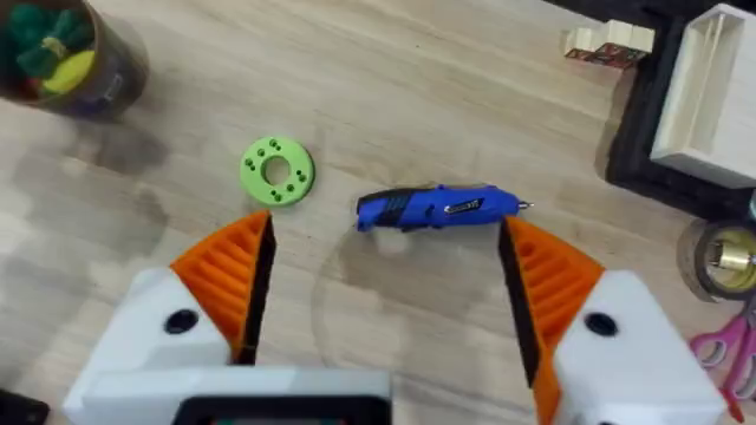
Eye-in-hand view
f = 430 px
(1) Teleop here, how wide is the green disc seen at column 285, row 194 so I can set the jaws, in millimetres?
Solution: 90
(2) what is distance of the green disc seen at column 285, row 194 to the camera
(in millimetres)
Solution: 534
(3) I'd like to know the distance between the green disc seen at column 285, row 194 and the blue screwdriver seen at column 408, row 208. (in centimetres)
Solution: 15.2
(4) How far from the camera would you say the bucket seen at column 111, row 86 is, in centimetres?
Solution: 50.2
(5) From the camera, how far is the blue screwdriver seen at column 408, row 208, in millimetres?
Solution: 523
